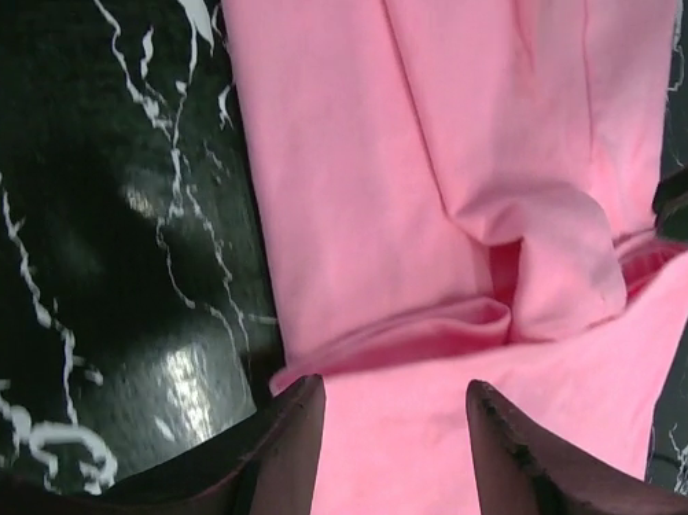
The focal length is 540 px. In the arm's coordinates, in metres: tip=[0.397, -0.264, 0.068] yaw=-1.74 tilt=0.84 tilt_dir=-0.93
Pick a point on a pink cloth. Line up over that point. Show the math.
Pink cloth: pixel (452, 146)
Spot straight below the gripper: (305, 343)
Error right in the picture ≈ 0.060 m
Error up in the picture ≈ 0.068 m
Picture right, in the arm's axes = (cos(yaw), sin(yaw)) = (cos(-1.74), sin(-1.74)) = (-0.168, -0.986)
Picture up, in the arm's axes = (-sin(yaw), cos(yaw)) = (0.986, -0.168)
Move = error right × picture right + error up × picture up = 0.060 × (-0.168, -0.986) + 0.068 × (0.986, -0.168) = (0.057, -0.071) m
Target = tip + move = (0.397, -0.264) + (0.057, -0.071) = (0.454, -0.335) m
Length of the move = √(0.057² + (-0.071)²) = 0.091 m
Already lined up (within 0.02 m)? 0.091 ≥ 0.02, so no
